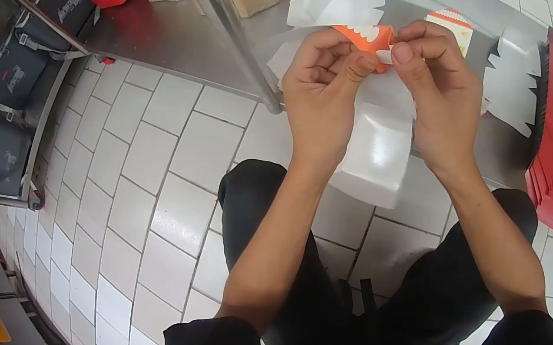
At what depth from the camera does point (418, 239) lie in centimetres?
59.9

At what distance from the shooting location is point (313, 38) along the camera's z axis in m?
0.195

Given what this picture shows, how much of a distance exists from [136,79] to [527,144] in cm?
126.7

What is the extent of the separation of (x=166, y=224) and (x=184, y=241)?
8.2 cm

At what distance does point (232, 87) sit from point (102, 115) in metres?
0.703

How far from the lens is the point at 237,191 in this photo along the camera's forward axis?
1.277 feet

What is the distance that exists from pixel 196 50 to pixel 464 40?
0.644 metres

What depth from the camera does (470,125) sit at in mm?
164

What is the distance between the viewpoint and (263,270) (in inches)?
11.19

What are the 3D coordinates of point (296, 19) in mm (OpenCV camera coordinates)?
(36, -379, 587)

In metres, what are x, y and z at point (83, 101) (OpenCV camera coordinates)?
(-0.921, -0.297, 0.976)

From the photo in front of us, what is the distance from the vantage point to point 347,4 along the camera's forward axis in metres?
0.551

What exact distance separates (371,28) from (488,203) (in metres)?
0.191

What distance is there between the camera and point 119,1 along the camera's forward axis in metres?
0.728

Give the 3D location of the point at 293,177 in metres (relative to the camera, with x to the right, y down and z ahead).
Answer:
(0.016, 0.005, 0.247)

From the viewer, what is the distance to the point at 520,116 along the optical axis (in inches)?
16.76

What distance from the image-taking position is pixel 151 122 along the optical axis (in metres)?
0.838
